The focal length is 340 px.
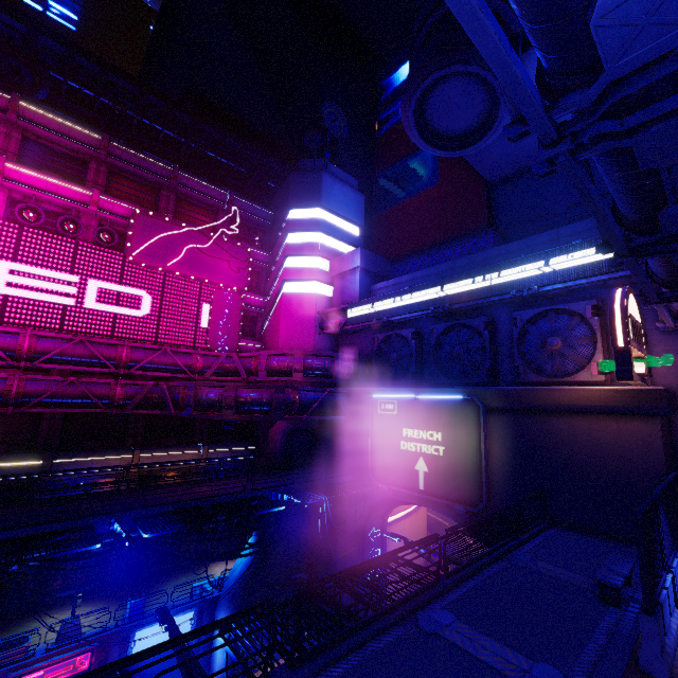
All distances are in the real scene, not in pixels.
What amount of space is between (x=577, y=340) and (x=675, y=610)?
1196 centimetres

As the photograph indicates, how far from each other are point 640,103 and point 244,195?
43.2 metres

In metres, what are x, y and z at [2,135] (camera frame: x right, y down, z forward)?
(-22.43, -13.60, 22.61)

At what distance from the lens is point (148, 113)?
34.5 meters

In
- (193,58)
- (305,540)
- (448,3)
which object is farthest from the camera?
(193,58)

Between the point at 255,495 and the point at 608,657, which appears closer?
the point at 608,657

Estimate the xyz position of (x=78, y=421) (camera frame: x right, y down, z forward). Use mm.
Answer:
(-18401, 5809, 23984)

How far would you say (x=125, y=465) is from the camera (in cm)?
2469

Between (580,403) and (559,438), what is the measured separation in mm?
1860

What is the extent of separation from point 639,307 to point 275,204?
3122 cm

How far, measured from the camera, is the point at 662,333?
15.2m

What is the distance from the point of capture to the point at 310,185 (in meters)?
33.5

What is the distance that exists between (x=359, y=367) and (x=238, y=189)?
28.9 metres

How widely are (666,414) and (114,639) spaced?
29477 mm

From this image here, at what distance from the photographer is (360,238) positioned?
36.3 meters

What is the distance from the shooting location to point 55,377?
20484mm

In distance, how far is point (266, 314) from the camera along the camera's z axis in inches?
1321

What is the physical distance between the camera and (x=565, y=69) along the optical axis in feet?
14.0

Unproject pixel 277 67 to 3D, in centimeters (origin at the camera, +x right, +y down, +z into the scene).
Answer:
(-808, -3544, 4422)

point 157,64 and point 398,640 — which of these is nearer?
point 398,640

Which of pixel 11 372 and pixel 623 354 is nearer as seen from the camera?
pixel 623 354

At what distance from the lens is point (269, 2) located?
4059 cm

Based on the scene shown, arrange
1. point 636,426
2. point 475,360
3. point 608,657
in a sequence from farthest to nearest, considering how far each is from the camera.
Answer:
point 475,360, point 636,426, point 608,657
